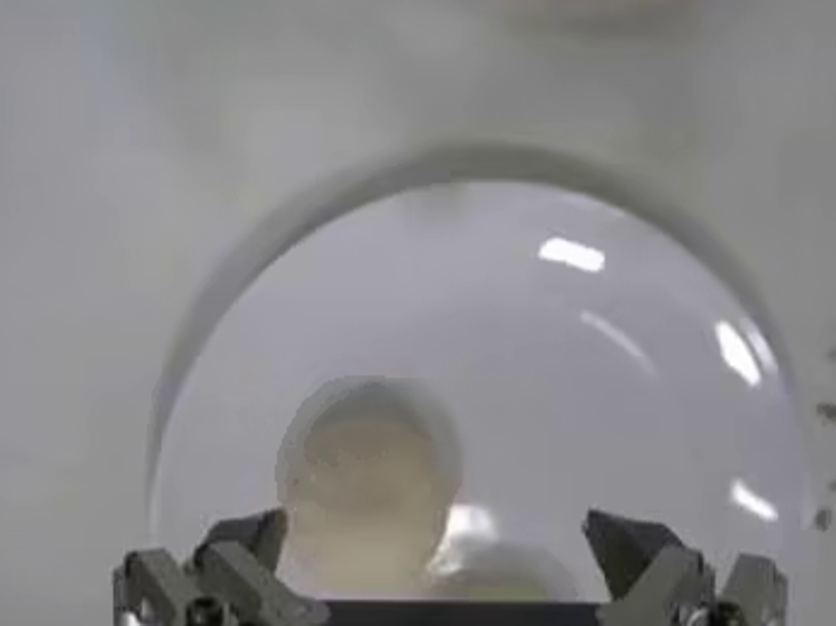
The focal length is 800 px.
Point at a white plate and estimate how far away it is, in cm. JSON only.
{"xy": [502, 299], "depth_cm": 38.6}
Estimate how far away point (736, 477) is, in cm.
39.7
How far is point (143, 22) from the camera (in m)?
0.377
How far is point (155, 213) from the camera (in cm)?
37.6
